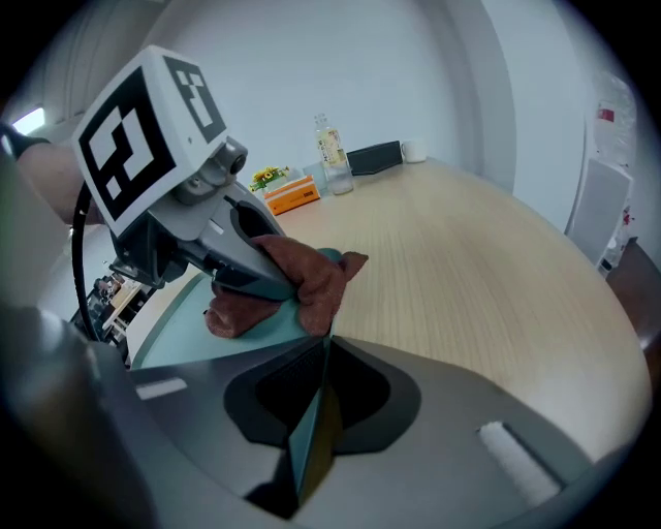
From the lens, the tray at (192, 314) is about 0.190 m away.
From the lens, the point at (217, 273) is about 0.097 m away.
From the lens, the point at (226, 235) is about 0.093 m away.
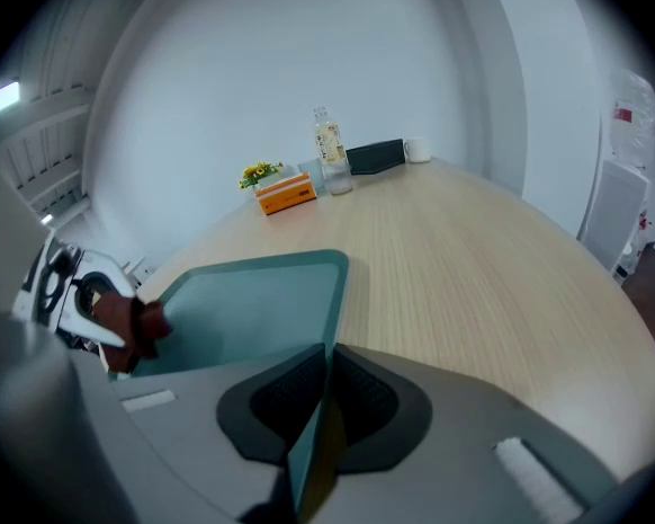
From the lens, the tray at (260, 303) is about 0.168 m away.
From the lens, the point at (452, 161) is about 0.661 m away.
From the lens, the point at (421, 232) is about 0.194 m away.
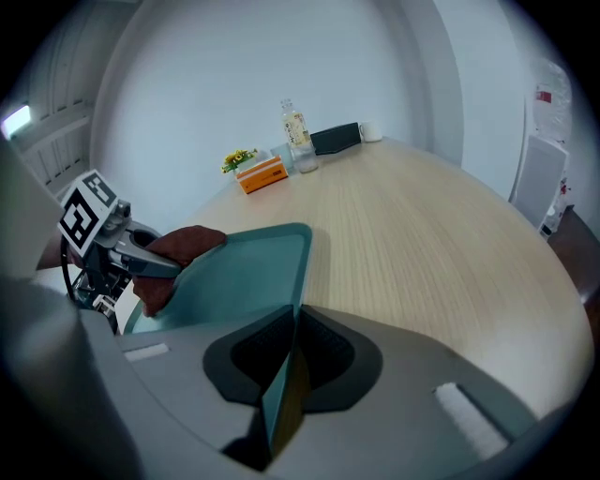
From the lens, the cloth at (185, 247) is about 0.181 m away.
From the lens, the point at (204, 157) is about 0.850 m away.
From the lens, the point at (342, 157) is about 0.441 m away.
